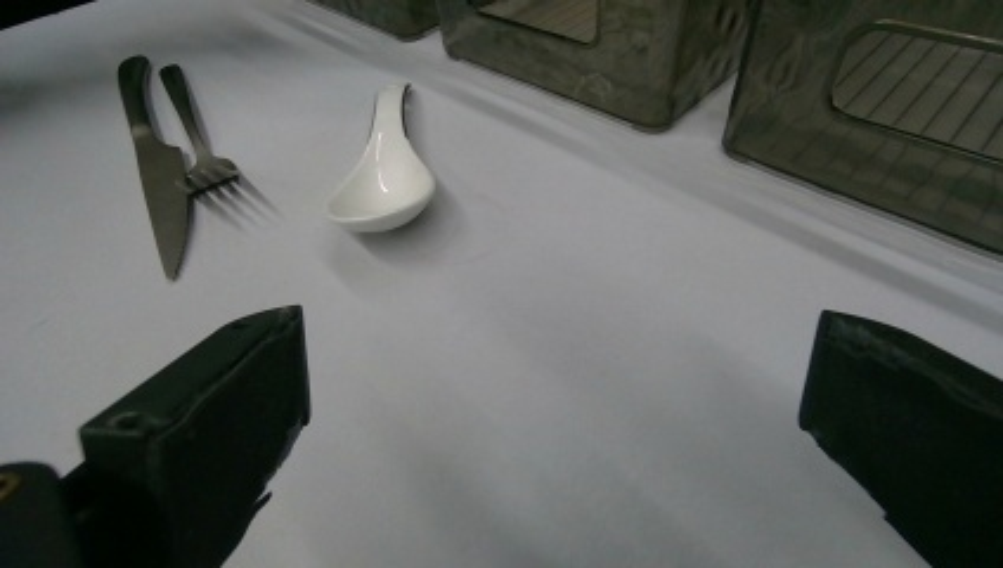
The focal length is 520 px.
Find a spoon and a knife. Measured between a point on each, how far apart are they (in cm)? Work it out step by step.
Spoon: at (384, 192), depth ≈ 21.5 cm
Knife: at (157, 157), depth ≈ 25.8 cm
Gap in the image plane ≈ 12.8 cm
Depth gap = 25.8 - 21.5 = 4.3 cm
Total distance = √(gap in the image plane² + depth gap²) = √(12.8² + 4.3²) = 13.5 cm
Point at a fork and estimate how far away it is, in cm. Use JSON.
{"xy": [214, 171], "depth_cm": 24.2}
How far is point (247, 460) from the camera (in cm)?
7.0
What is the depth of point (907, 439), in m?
0.07
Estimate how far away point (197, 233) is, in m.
0.22
